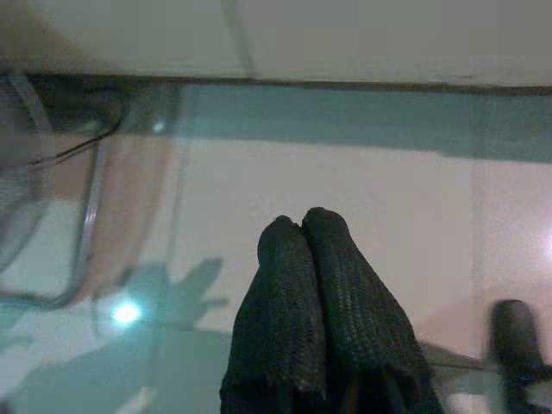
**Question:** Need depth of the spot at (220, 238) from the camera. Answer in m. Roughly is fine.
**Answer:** roughly 0.67 m

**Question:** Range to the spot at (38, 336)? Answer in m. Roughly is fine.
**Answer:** roughly 0.68 m

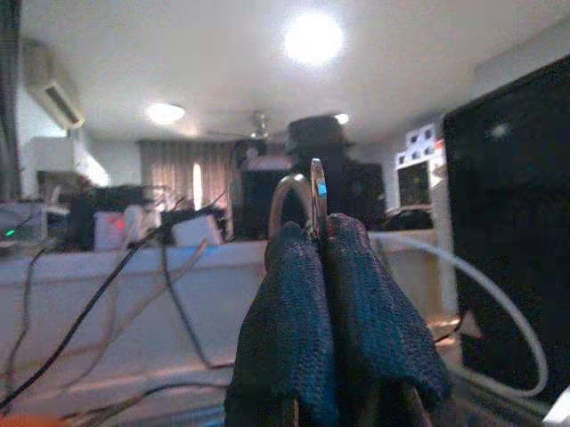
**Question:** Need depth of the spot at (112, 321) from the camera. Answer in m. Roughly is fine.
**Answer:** roughly 0.53 m

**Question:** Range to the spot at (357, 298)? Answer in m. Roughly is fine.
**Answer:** roughly 0.07 m

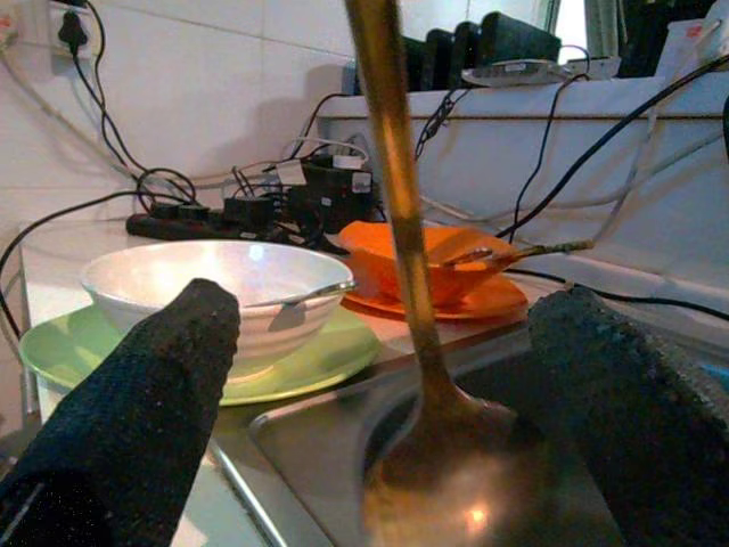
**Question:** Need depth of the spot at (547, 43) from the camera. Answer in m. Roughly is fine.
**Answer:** roughly 0.71 m

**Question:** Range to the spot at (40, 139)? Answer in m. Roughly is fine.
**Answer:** roughly 0.67 m

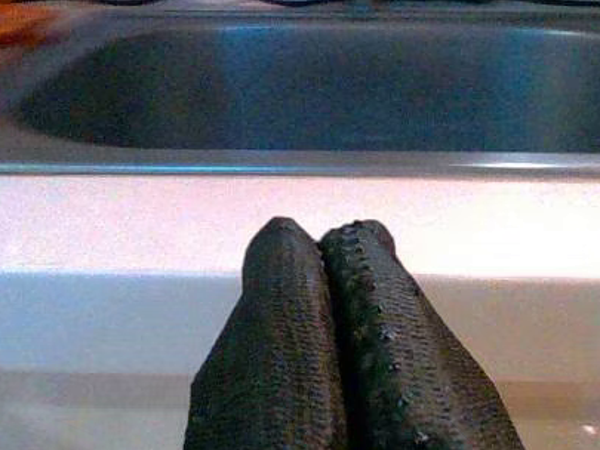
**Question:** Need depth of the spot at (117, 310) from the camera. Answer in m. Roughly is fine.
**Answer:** roughly 0.17 m

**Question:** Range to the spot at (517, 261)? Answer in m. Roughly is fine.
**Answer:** roughly 0.17 m

